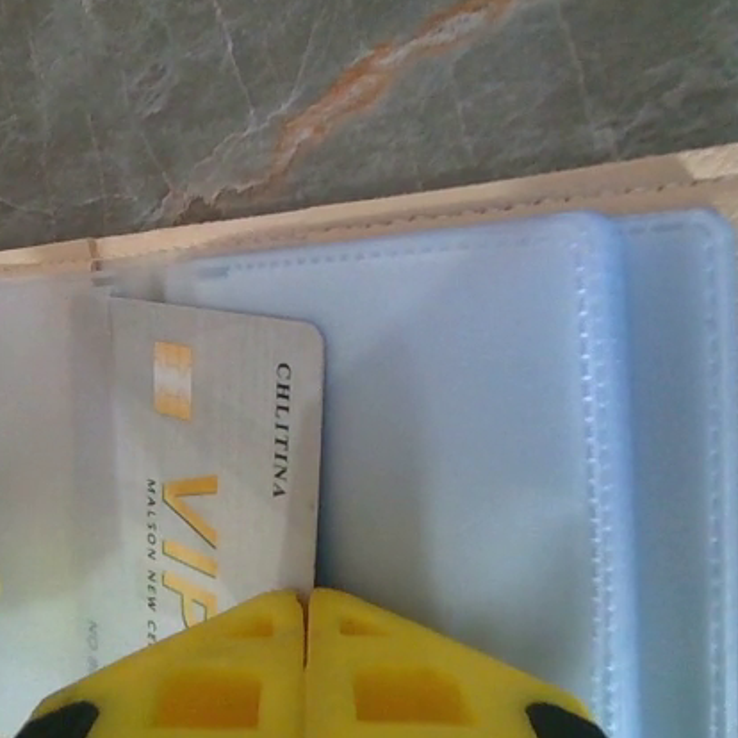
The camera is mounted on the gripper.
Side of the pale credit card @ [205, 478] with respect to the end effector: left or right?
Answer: I'm going with left.
